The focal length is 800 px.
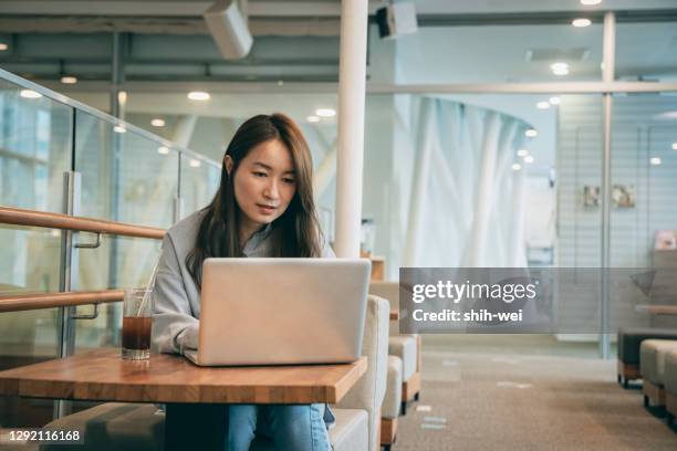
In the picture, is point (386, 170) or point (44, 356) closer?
point (44, 356)

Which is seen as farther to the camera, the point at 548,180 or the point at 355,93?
the point at 548,180

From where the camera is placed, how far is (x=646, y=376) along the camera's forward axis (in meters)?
4.73

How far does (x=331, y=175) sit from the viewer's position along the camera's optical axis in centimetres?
719

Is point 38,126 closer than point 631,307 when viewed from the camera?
Yes

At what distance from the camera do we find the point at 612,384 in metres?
5.61

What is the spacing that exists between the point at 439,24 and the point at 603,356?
10.9 ft

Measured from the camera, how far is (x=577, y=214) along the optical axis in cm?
712

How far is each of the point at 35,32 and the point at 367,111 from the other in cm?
321

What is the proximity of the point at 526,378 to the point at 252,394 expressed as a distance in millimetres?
4824

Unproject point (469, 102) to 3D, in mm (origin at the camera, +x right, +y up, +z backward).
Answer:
(1253, 1179, -7629)

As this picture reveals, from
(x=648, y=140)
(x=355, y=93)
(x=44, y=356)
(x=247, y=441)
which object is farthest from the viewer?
(x=648, y=140)

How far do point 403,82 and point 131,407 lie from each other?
225 inches

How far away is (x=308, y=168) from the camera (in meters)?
1.87

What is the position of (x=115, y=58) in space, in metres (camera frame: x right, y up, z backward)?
(-2.12, 1.60, -7.59)

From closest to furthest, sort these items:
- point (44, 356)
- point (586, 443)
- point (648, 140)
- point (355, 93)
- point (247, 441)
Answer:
point (247, 441)
point (44, 356)
point (586, 443)
point (355, 93)
point (648, 140)

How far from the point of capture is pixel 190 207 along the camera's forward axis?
16.5 ft

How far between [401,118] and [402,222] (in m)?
0.97

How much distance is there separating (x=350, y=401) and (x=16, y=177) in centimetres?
157

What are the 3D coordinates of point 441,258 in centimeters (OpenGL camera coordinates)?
(96, -30, -738)

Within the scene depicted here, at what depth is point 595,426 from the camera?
13.5 feet

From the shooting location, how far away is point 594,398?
4961mm

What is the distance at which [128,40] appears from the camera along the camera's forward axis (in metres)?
7.64
